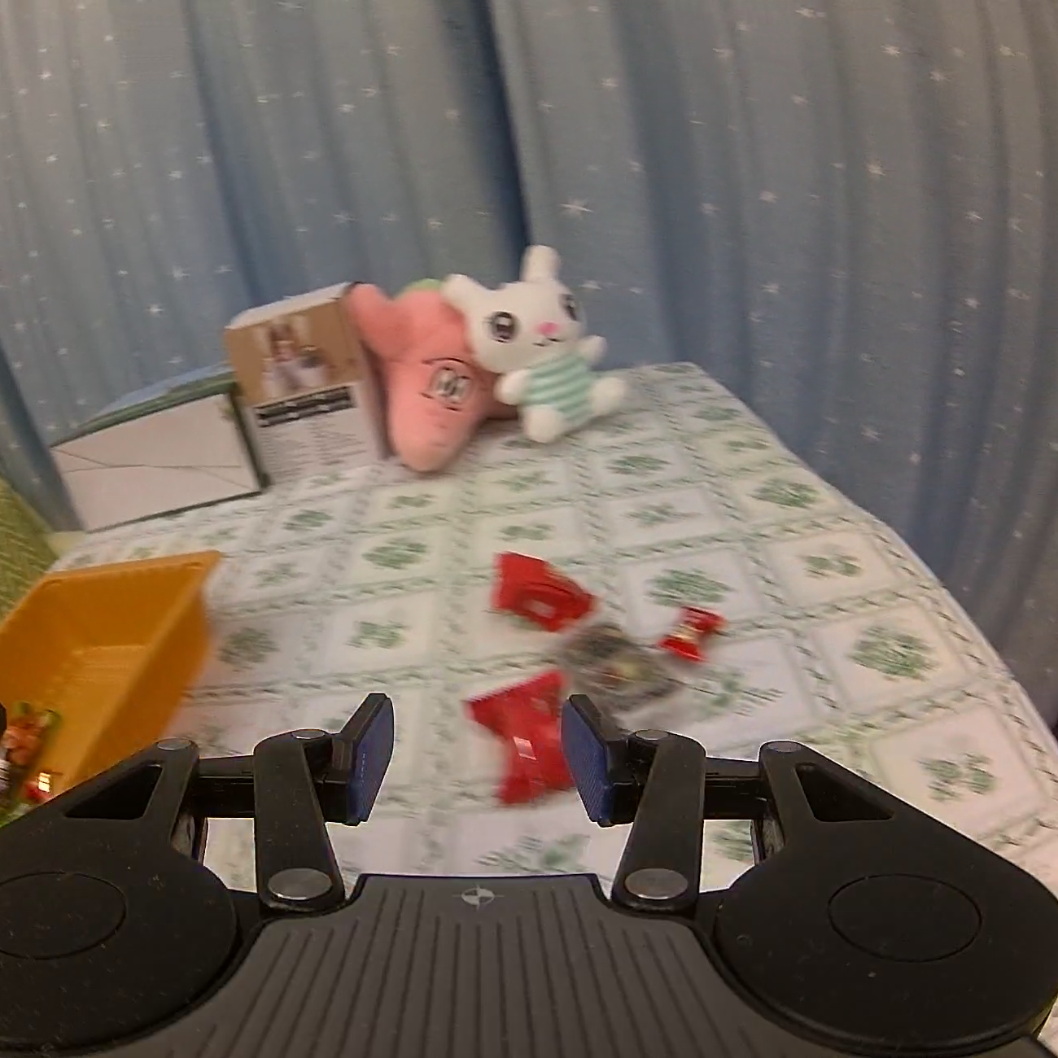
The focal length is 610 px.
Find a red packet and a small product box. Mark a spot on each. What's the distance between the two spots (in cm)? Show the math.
Red packet: pixel (530, 589), depth ≈ 35.3 cm
Small product box: pixel (304, 373), depth ≈ 58.6 cm
Difference across the image ≈ 29.5 cm
Depth difference = 58.6 - 35.3 = 23.3 cm
Total distance = √(difference across the image² + depth difference²) = √(29.5² + 23.3²) = 37.6 cm
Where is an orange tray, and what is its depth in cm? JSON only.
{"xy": [101, 644], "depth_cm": 44.5}
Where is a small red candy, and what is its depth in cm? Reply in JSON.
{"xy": [521, 714], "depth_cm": 28.1}
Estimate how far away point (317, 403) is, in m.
0.604
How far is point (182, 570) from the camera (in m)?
0.405
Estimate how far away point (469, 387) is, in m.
0.601
